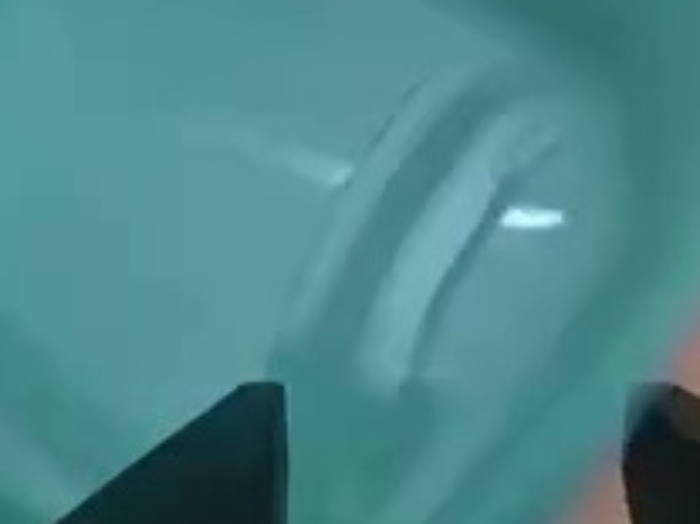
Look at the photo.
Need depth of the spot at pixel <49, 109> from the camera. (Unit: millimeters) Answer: I'd estimate 205mm.
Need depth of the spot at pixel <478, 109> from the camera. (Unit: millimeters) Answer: I'd estimate 182mm.
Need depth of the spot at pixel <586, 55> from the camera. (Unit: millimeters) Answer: I'd estimate 175mm.
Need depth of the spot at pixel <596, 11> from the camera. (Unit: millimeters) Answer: I'd estimate 171mm.
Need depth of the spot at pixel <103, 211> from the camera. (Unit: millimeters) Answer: I'd estimate 200mm.
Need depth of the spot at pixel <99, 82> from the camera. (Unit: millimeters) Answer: I'd estimate 202mm.
